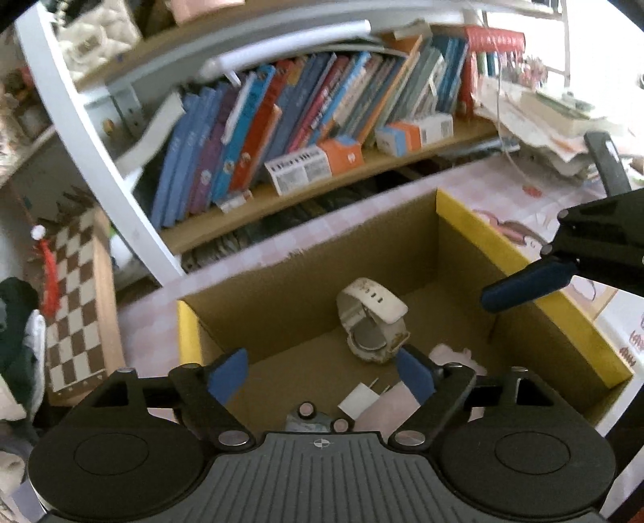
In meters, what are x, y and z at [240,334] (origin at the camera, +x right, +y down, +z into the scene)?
(-0.074, 0.051, 0.260)

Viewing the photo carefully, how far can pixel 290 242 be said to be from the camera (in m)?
0.418

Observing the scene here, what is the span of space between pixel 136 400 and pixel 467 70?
0.668 meters

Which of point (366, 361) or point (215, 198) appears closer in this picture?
point (366, 361)

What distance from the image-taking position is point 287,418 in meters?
0.216

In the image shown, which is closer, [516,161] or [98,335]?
[98,335]

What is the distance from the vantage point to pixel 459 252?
0.800 feet

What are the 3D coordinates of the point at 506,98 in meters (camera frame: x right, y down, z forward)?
(0.354, -0.347, 0.424)

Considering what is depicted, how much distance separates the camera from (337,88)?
1.328 ft

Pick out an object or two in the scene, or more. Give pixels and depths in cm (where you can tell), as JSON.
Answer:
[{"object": "pink cloth", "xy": [387, 414]}, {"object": "small white charger plug", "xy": [360, 400], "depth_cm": 22.1}, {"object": "chessboard", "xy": [77, 302], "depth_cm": 30.2}, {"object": "open cardboard box", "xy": [463, 225], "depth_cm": 22.2}, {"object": "bookshelf", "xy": [322, 117], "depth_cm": 43.2}, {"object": "white wristwatch", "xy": [372, 320]}]

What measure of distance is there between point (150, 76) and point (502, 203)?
2.214 feet

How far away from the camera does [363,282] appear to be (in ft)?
0.766

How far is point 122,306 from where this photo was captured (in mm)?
417

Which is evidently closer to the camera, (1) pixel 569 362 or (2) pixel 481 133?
(1) pixel 569 362

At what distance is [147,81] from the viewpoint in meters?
0.425

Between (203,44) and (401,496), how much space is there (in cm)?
51.9

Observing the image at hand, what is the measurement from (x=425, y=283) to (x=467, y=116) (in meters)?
0.435

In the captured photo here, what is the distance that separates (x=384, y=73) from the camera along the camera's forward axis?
0.415m
